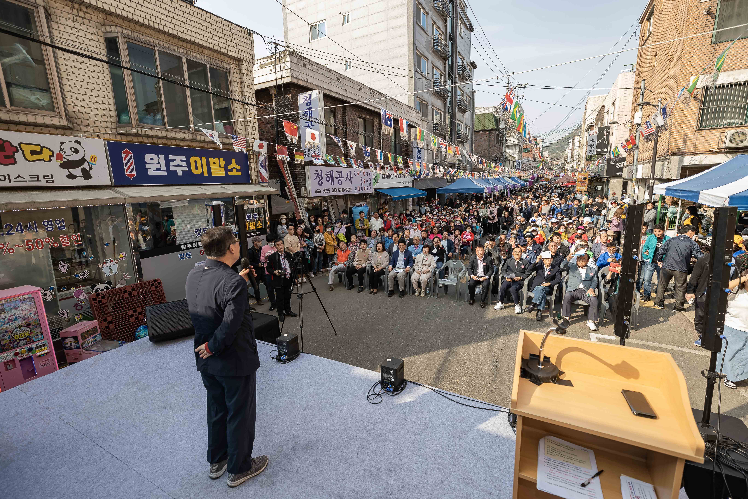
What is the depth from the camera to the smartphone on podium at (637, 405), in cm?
212.9
